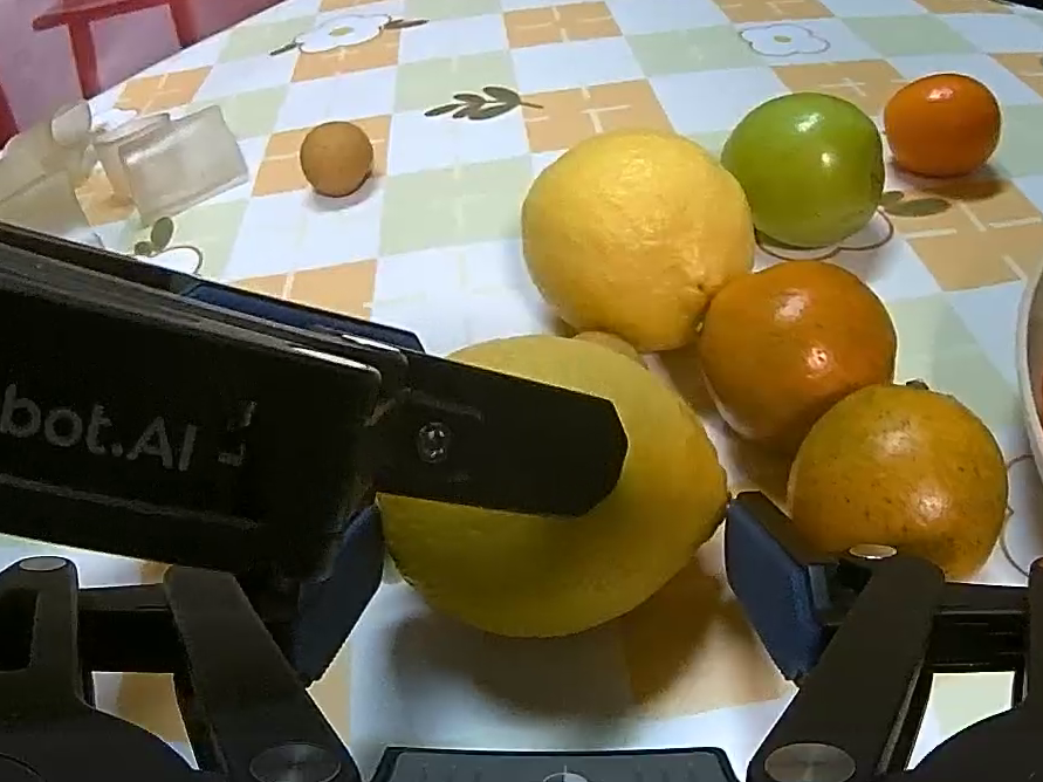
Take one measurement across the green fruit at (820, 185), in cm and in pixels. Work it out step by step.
Physical size ~ 4.5 cm
Edges: (774, 98), (847, 236)
Apparent size = sqrt((847 - 774)**2 + (236 - 98)**2) = 156 px
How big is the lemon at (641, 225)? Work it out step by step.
Physical size ~ 5.4 cm
Edges: (563, 320), (703, 150)
Apparent size = sqrt((703 - 563)**2 + (320 - 150)**2) = 220 px
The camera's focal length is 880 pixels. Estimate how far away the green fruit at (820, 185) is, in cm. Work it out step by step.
Depth = focal length * physical size / apparent size = 880 * 4.5 / 156 = 25.4 cm
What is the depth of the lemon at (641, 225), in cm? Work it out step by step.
Depth = focal length * physical size / apparent size = 880 * 5.4 / 220 = 21.6 cm
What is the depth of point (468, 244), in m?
0.284
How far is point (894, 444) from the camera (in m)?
0.149
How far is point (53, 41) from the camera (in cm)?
84.7
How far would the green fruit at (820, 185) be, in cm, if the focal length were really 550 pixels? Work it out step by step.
Depth = focal length * physical size / apparent size = 550 * 4.5 / 156 = 15.9 cm
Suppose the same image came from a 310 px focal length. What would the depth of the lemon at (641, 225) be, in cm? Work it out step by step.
Depth = focal length * physical size / apparent size = 310 * 5.4 / 220 = 7.6 cm
